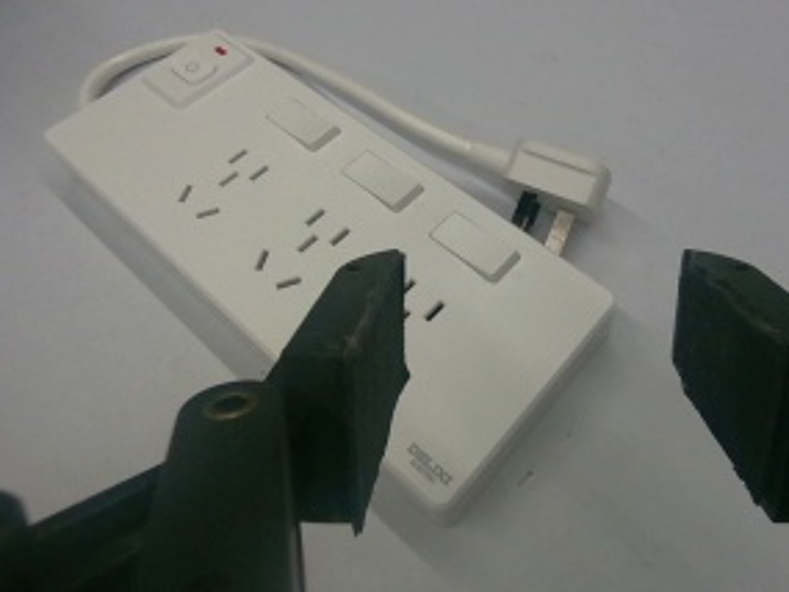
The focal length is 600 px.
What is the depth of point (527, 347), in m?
0.18
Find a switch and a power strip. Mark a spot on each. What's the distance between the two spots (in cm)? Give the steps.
Switch: at (488, 255), depth ~ 19.6 cm
Power strip: at (253, 181), depth ~ 21.5 cm
Gap in the image plane ~ 8.8 cm
Depth gap = 21.5 - 19.6 = 1.9 cm
Straight-line distance = sqrt(gap in the image plane**2 + depth gap**2) = sqrt(8.8**2 + 1.9**2) = 9.0 cm
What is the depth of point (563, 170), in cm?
20.7
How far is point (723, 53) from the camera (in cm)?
29.0
